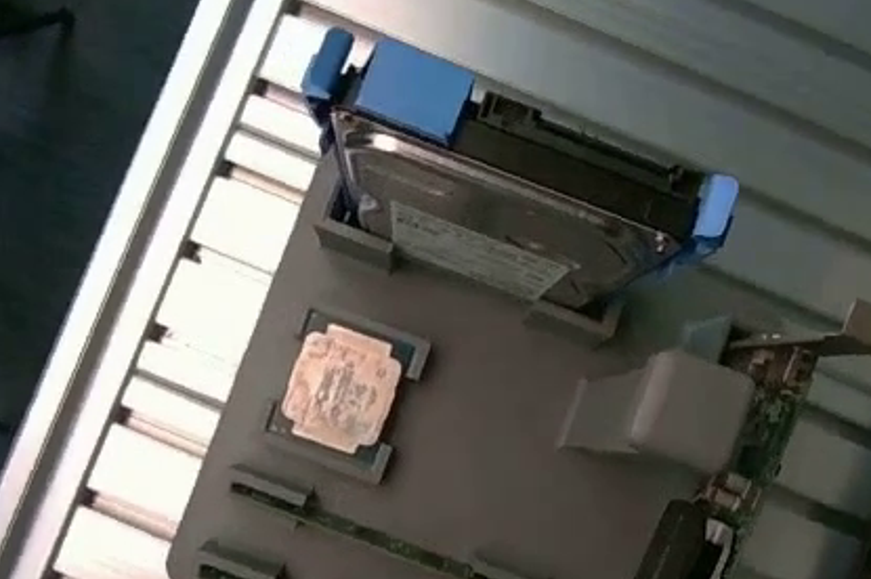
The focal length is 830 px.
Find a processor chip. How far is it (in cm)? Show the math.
Pixel: (347, 372)
Edge pixels: (321, 445), (360, 335)
Span in pixels = √((360 - 321)² + (445 - 335)²) = 117 px
Real span ≈ 4.9 cm
Depth = focal length × real span / span in pixels = 830 × 4.9 / 117 = 34.8 cm
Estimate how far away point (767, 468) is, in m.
0.29
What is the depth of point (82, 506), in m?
0.37
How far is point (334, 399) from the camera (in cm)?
34.7
